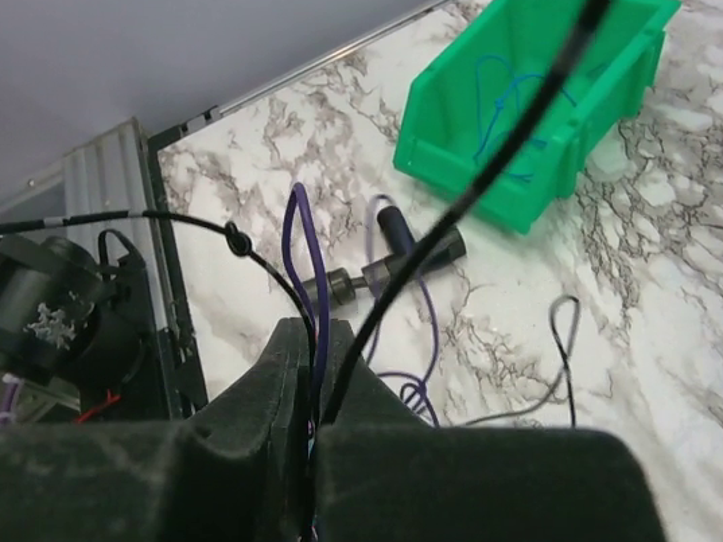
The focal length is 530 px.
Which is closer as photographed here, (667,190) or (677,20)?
(667,190)

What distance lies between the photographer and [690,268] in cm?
34.8

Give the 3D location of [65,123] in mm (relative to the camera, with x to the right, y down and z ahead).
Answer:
(-322, -161, 555)

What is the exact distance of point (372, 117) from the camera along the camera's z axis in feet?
1.598

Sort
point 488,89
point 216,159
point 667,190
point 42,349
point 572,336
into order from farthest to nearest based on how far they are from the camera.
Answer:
1. point 216,159
2. point 488,89
3. point 667,190
4. point 572,336
5. point 42,349

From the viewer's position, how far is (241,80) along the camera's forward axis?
0.588m

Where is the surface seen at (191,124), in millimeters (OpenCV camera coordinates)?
(-189, -164, 578)

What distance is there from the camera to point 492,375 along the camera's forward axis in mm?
348

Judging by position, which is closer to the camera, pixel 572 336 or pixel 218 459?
pixel 218 459

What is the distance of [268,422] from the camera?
0.076 metres

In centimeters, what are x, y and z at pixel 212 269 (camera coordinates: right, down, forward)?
(-12.9, -0.1, 45.1)

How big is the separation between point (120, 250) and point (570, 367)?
0.393m

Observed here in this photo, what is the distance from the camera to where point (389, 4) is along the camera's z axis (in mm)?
580

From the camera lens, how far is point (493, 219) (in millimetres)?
403

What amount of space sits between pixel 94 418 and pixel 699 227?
0.460 m

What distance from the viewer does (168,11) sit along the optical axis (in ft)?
1.650

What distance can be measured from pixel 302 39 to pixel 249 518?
1.954 feet

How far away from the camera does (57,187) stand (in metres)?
0.564

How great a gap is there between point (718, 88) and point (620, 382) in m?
0.250

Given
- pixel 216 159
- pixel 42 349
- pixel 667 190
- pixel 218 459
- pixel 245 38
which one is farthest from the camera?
pixel 245 38

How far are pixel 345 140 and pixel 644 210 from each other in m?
0.250

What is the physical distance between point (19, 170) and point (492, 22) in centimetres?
52.3

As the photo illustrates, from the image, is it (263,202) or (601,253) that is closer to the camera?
(601,253)
